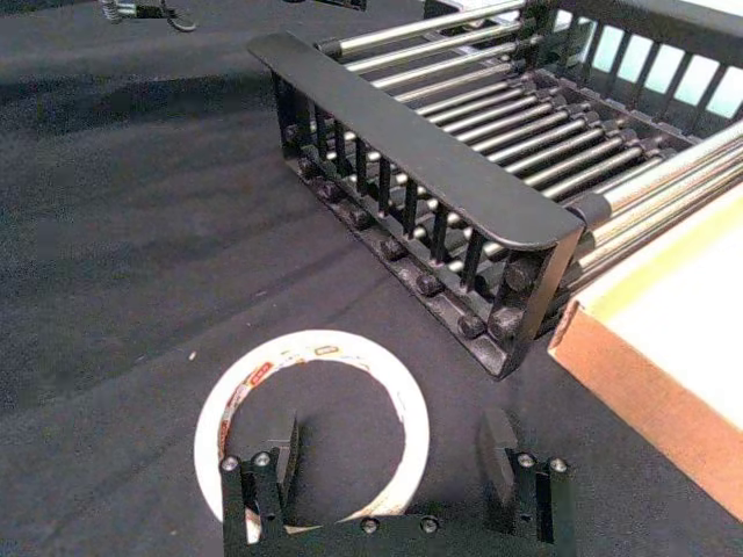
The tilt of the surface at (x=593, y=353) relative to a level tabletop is 90 degrees.
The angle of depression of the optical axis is 46 degrees.
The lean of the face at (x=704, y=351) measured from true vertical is 88 degrees.
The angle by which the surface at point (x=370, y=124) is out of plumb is 86 degrees.
